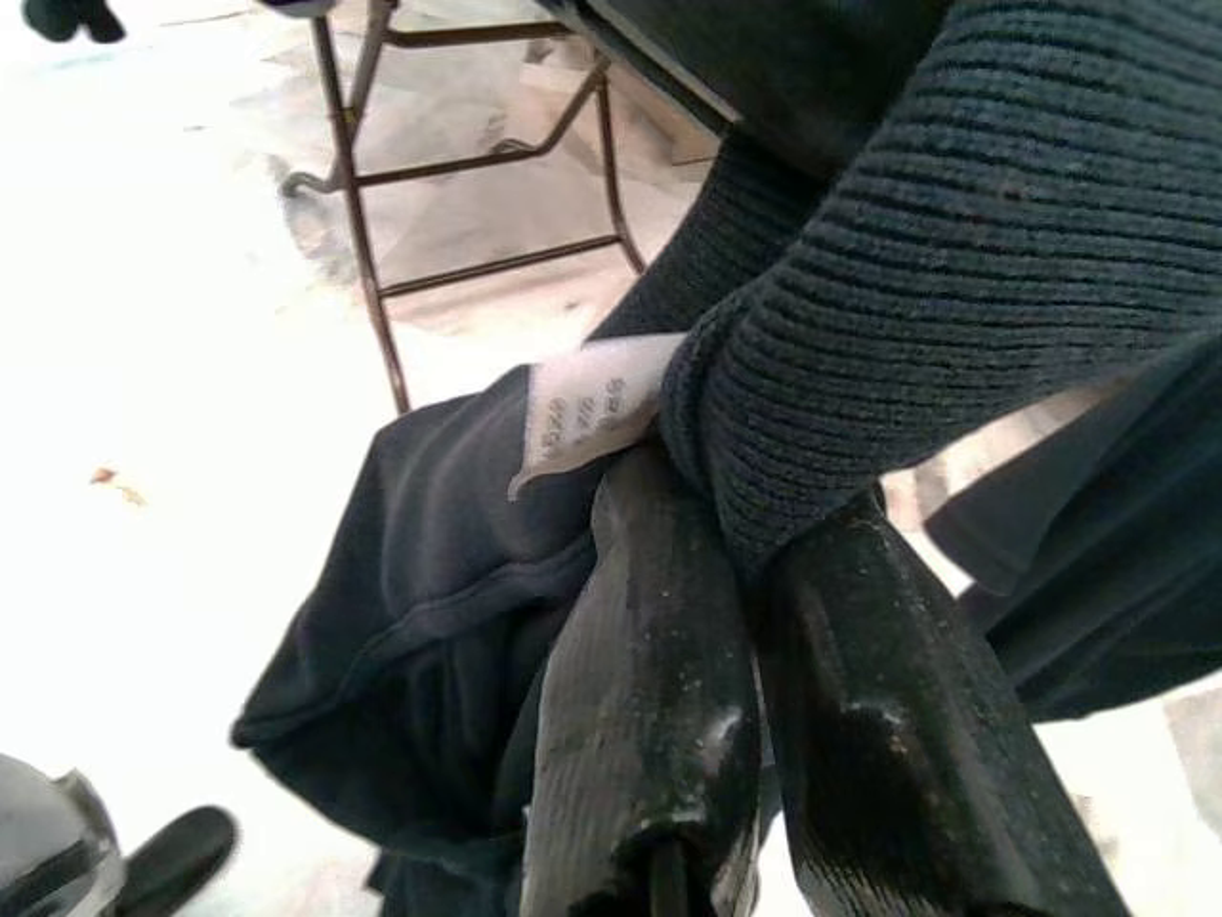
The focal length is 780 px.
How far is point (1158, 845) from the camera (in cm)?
93.3
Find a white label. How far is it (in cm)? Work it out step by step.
Location: (583, 426)
Edge pixels: (568, 353), (613, 452)
Apparent size = √((613 − 568)² + (452 − 353)²) = 109 px
True size ≈ 1.2 cm
Depth = focal length × true size / apparent size = 780 × 1.2 / 109 = 8.6 cm
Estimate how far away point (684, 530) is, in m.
0.066
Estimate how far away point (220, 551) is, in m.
0.913
